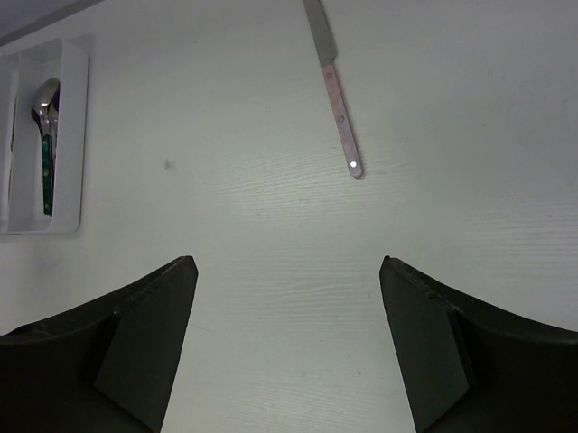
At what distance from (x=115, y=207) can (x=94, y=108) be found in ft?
0.485

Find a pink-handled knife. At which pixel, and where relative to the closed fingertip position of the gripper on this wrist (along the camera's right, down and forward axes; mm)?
[339, 113], offset (50, -117, 186)

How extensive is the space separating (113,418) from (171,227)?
0.344 metres

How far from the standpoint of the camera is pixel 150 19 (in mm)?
457

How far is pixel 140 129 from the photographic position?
0.446 m

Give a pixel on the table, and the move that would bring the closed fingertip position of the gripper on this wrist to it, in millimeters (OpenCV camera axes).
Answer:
[226, 216], offset (-64, -19, 233)

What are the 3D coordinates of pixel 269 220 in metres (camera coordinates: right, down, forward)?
(-0.016, 0.006, 0.360)

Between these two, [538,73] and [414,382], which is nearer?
[414,382]

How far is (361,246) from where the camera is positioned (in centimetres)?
32.0

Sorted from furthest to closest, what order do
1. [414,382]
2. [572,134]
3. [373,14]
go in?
[373,14] → [572,134] → [414,382]

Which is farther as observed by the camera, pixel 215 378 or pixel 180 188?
pixel 180 188

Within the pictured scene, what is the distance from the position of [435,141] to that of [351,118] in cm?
7.8

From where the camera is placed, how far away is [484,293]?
0.909ft

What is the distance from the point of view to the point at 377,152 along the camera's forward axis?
322mm

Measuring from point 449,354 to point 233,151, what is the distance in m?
0.333

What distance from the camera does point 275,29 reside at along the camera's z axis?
37.8 centimetres

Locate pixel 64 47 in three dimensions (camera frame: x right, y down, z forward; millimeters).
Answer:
(-293, -222, 465)

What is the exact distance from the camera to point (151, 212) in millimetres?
426

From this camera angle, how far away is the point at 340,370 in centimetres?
31.8
